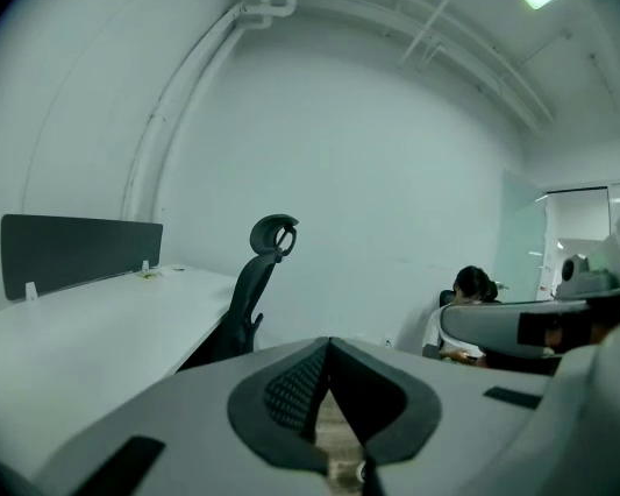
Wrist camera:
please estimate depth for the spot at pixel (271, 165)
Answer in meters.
~1.102 m.
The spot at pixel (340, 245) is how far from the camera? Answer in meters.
~1.200 m.
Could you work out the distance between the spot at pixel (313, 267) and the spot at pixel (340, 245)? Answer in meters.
~0.239 m.
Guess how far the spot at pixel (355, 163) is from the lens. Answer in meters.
~1.158 m.
